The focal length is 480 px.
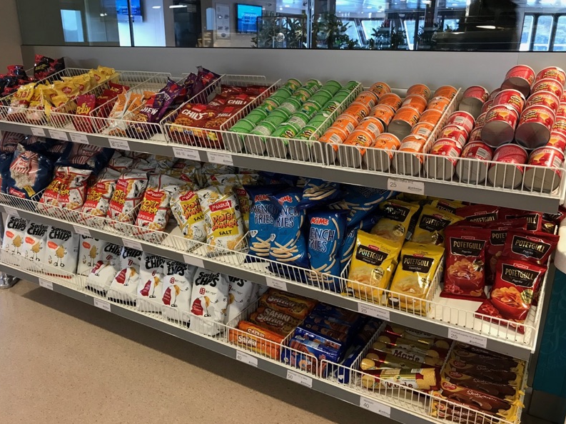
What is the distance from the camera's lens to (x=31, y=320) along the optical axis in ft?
9.66

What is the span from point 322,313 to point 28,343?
175 cm

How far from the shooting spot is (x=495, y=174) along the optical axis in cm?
138

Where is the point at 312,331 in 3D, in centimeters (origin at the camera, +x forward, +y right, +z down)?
(208, 13, 52)

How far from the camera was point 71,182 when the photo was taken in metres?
2.66

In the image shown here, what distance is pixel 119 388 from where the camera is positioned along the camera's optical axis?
2.37m

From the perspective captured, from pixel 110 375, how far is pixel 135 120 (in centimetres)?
131

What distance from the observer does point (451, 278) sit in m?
1.74

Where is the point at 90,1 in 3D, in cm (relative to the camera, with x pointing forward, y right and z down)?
(313, -127, -138)

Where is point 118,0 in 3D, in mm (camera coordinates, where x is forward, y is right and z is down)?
(3006, -1037, -1339)

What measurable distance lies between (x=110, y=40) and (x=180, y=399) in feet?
7.27

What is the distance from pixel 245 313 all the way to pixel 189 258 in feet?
1.37

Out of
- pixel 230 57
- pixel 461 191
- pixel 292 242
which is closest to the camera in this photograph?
pixel 461 191

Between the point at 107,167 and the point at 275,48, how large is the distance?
1167 millimetres

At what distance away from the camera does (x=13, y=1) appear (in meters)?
3.07

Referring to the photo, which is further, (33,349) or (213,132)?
(33,349)

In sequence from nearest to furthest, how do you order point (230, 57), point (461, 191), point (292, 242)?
point (461, 191)
point (292, 242)
point (230, 57)

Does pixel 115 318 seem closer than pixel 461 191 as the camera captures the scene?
No

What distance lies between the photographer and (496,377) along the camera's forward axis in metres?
1.83

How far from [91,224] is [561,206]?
7.36ft

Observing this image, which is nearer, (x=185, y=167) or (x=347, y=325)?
(x=347, y=325)

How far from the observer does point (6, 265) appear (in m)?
2.96

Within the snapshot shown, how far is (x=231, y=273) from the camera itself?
2084 millimetres
